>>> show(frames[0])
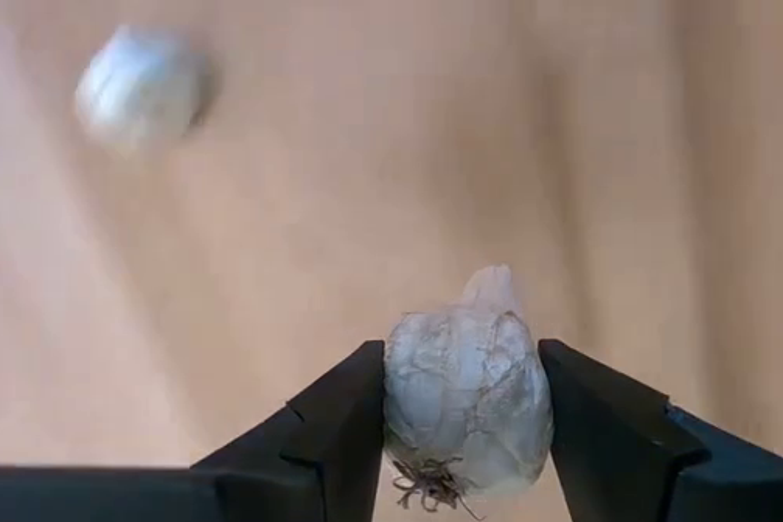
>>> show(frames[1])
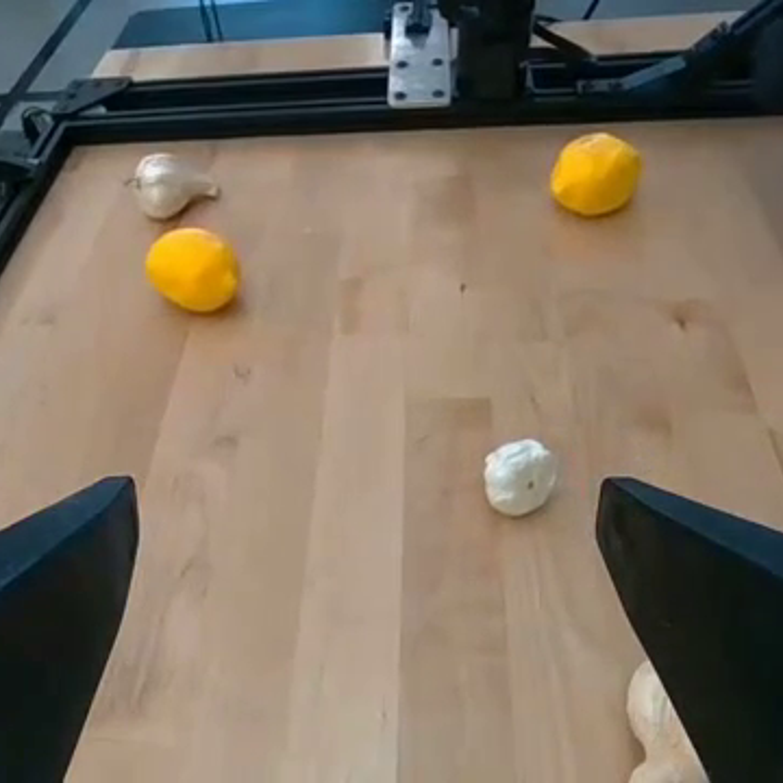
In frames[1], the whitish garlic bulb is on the right.
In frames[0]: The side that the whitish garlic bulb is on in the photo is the left.
